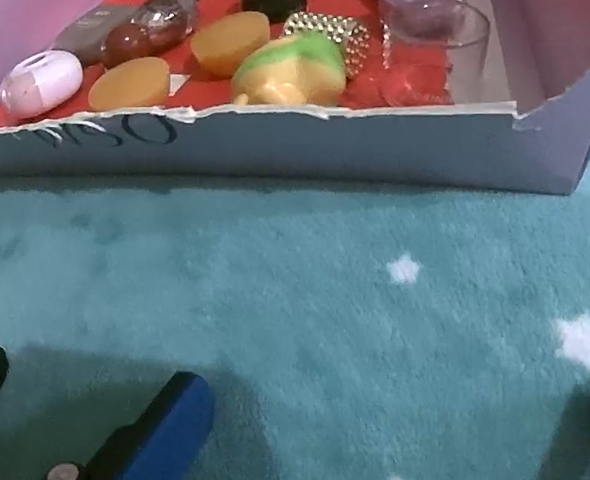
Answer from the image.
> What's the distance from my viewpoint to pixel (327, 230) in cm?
14.3 cm
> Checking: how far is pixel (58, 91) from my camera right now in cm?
20.1 cm
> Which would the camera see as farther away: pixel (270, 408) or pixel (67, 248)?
Pixel (67, 248)
